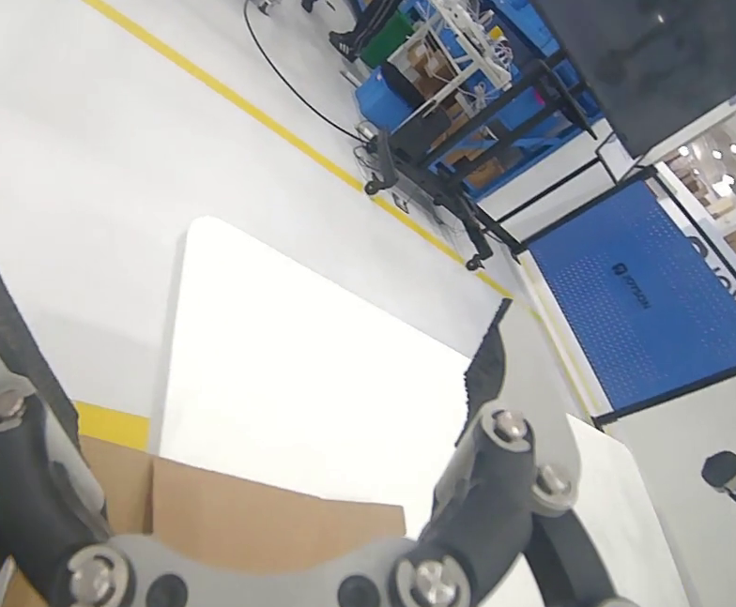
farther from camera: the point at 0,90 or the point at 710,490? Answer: point at 710,490
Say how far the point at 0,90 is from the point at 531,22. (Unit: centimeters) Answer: 324.7
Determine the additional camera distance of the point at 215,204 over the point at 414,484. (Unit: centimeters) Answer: 97.6
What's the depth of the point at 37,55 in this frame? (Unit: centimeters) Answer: 101.1
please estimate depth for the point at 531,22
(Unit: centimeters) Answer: 309.5
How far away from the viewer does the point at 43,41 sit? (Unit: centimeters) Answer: 105.2
